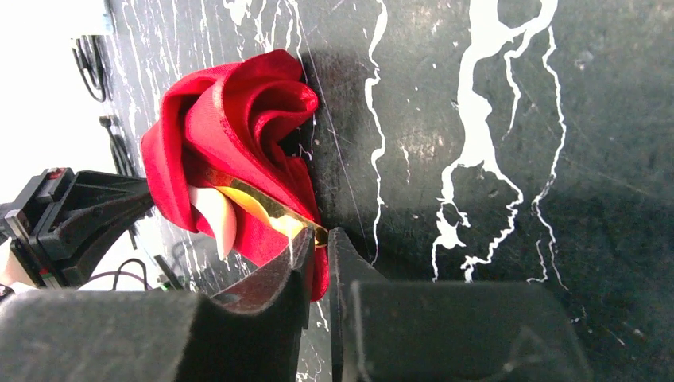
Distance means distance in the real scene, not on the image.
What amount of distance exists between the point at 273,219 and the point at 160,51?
0.20 meters

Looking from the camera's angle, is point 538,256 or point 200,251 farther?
point 200,251

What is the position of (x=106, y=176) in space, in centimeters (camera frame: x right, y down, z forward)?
(-21.9, -1.7, 32.5)

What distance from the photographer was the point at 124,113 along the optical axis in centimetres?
45.0

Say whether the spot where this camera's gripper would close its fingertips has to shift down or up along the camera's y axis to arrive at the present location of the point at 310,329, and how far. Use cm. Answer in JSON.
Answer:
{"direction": "down", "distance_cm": 6.2}

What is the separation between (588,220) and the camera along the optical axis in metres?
0.08

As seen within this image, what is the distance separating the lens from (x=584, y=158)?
7.5cm

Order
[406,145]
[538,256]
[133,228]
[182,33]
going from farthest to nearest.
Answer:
[133,228], [182,33], [406,145], [538,256]

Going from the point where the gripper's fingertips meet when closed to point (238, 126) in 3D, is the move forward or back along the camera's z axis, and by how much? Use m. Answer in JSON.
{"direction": "back", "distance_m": 0.020}

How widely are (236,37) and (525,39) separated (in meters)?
0.14

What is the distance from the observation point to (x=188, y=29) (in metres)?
0.22

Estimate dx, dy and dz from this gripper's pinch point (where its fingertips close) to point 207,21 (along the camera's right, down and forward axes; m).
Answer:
(-0.067, -0.117, 0.047)

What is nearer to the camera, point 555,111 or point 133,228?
point 555,111

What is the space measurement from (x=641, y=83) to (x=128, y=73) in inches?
17.22

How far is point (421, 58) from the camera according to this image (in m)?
0.10

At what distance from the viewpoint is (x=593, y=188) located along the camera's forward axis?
0.246 ft

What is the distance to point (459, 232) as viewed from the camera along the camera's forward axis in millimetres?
105

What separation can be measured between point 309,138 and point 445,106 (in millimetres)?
68

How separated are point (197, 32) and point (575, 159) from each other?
0.697 ft

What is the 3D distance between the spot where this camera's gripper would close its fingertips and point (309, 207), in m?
0.01

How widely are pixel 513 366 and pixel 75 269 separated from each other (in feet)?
1.03

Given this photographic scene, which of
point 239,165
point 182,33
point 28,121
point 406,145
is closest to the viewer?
point 406,145

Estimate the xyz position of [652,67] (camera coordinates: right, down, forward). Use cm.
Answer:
(5.8, -2.3, 6.3)

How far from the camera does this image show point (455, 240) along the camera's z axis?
107mm

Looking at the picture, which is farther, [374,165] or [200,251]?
[200,251]

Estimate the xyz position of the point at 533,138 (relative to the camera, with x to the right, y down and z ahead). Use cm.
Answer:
(4.7, -1.3, 8.2)

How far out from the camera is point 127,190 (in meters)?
0.32
